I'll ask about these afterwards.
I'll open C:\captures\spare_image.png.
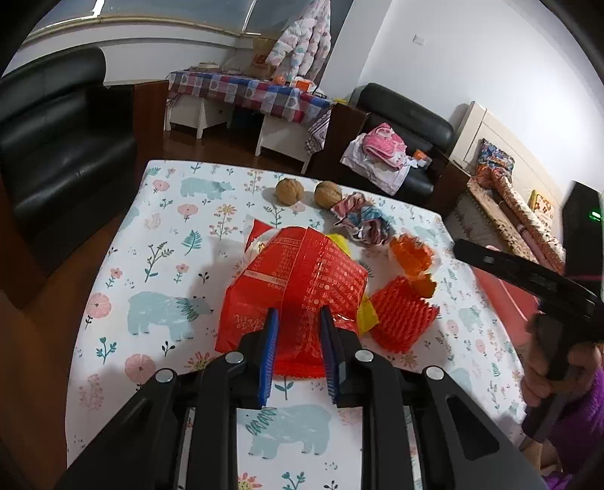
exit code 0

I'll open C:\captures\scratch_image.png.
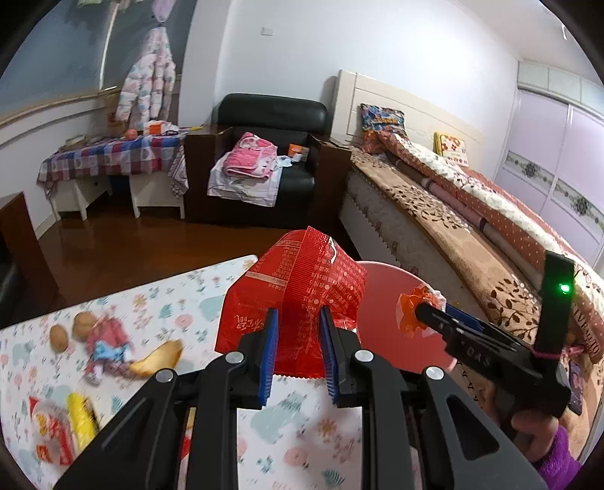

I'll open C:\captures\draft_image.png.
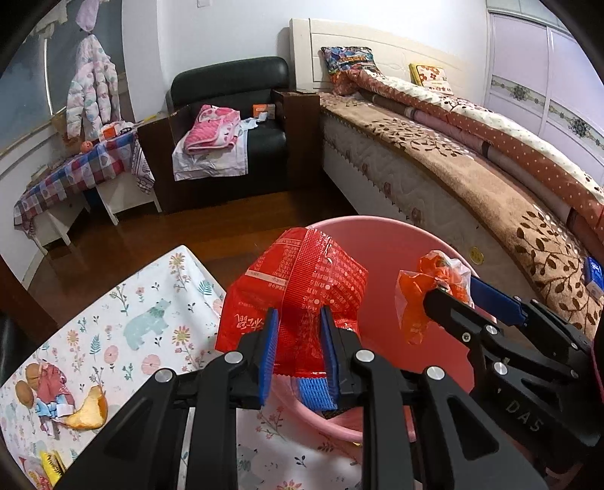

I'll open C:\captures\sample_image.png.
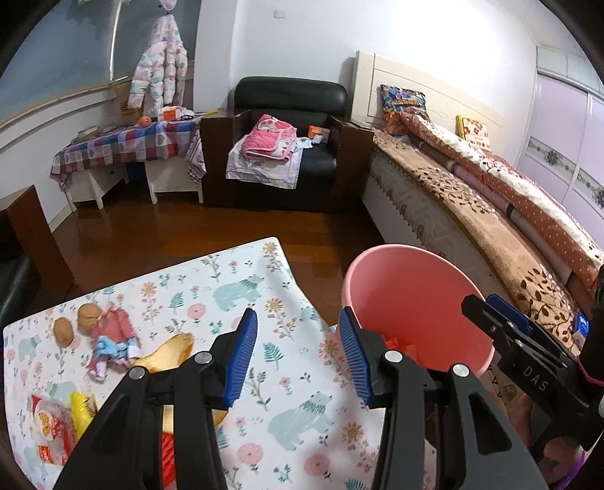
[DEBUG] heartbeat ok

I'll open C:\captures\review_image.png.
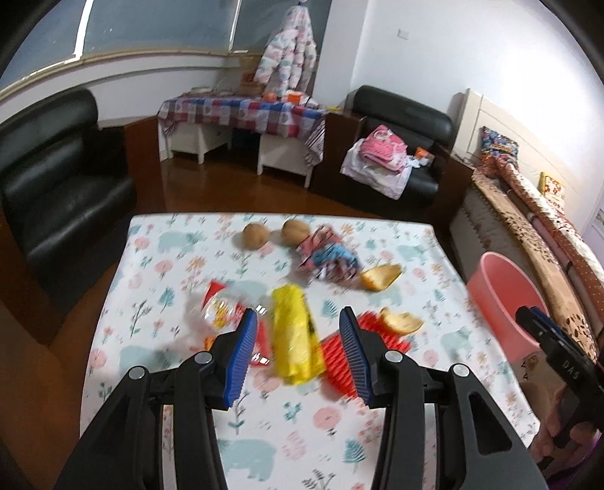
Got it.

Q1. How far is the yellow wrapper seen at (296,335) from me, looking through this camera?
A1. 7.6 inches from the camera.

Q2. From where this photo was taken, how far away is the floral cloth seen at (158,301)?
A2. I'd say 8.4 inches.

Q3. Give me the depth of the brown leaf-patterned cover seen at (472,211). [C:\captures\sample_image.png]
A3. The camera is 21.8 inches from the brown leaf-patterned cover seen at (472,211).

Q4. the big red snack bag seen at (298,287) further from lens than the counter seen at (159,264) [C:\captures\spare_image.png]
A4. no

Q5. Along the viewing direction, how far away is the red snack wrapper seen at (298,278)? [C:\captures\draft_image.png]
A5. Looks like 4.8 inches.

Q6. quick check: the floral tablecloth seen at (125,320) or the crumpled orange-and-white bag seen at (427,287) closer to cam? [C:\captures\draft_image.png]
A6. The crumpled orange-and-white bag is nearer.

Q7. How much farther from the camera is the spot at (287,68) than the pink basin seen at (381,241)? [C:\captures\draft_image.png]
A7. Approximately 37.5 inches.

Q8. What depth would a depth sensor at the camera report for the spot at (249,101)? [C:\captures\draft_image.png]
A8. 46.9 inches, roughly.

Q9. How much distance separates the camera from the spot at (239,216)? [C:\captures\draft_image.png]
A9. 44.6 inches.

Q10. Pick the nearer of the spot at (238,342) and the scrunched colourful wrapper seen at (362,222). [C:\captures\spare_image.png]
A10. The spot at (238,342) is the nearer one.

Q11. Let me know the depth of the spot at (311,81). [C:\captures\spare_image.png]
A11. 50.7 inches.

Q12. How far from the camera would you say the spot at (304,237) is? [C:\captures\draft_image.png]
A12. About 5.2 inches.

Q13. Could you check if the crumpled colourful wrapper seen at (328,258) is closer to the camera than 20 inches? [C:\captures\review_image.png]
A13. yes

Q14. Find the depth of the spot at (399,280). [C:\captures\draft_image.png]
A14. It's about 5.6 inches away.

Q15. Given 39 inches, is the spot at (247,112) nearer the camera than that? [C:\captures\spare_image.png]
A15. no

